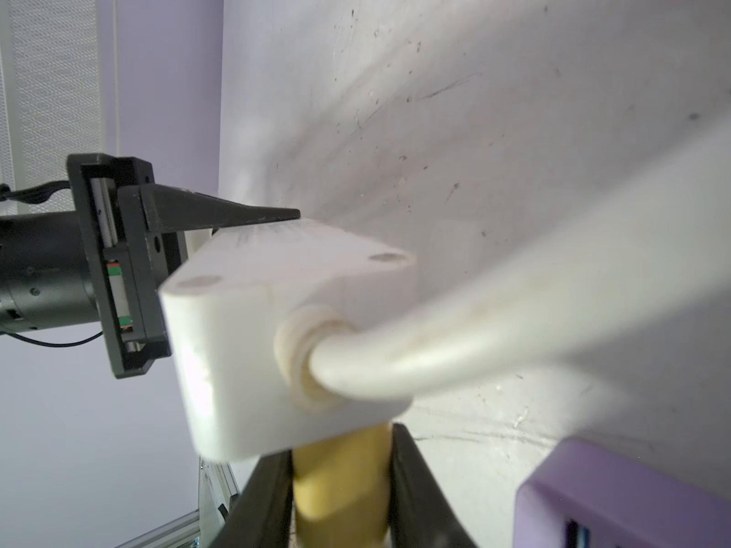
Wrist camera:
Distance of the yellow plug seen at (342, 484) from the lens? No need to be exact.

Approximately 3 inches.

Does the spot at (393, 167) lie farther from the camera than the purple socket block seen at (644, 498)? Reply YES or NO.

YES

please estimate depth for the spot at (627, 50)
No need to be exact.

That's 4 inches.

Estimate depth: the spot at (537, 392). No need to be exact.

The camera is 5 inches from the spot at (537, 392).

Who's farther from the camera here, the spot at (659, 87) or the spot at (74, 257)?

The spot at (74, 257), I'd say.

